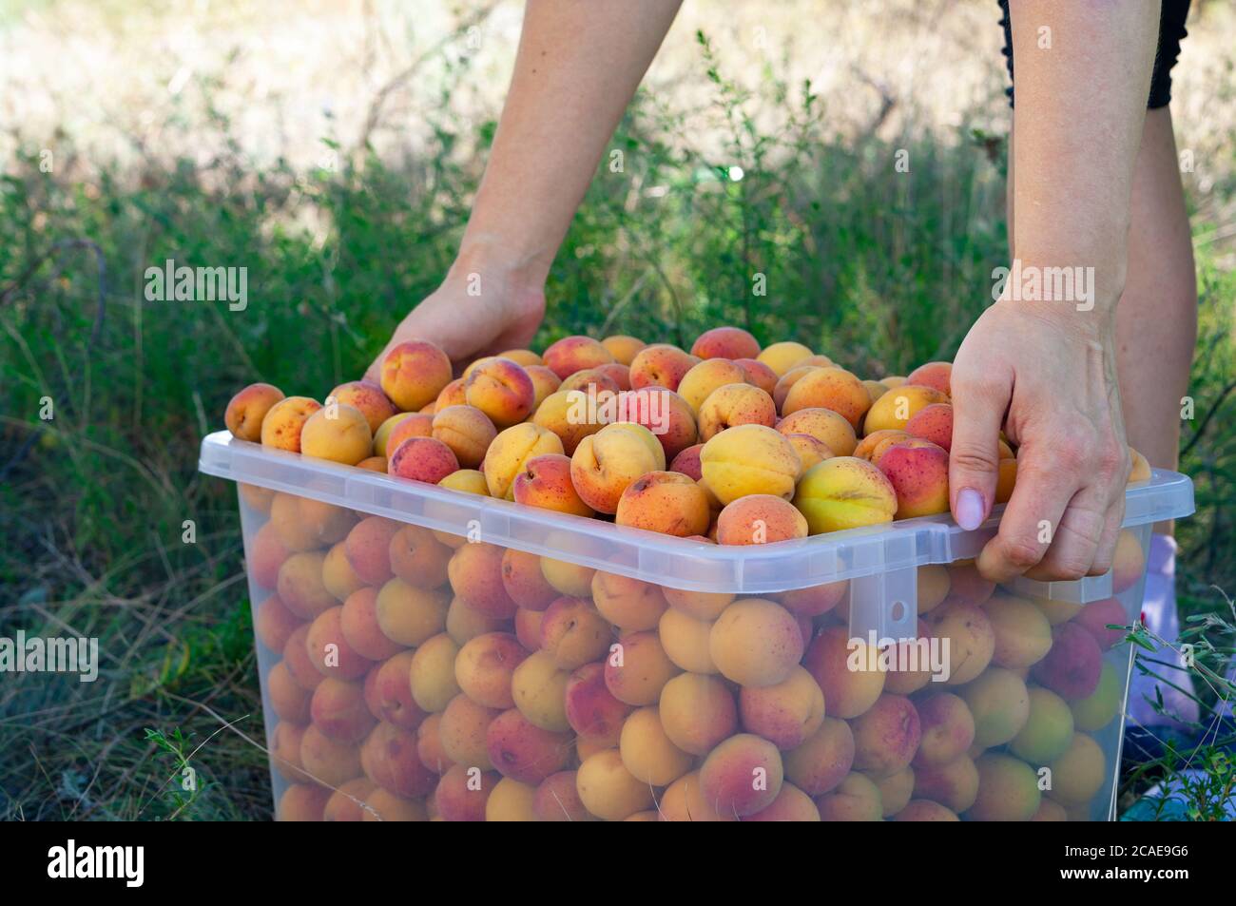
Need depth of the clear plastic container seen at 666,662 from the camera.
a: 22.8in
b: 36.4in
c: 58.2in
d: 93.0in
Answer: b
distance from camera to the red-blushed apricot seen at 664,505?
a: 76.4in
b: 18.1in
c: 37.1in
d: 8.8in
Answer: c
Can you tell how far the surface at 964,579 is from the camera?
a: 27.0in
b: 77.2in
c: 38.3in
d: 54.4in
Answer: c
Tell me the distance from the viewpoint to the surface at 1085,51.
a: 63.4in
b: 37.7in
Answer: b
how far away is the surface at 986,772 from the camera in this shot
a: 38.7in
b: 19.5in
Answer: a
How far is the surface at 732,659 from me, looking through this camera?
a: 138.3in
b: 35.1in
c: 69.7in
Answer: b
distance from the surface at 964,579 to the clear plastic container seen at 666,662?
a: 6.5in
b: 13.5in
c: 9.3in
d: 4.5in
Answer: a
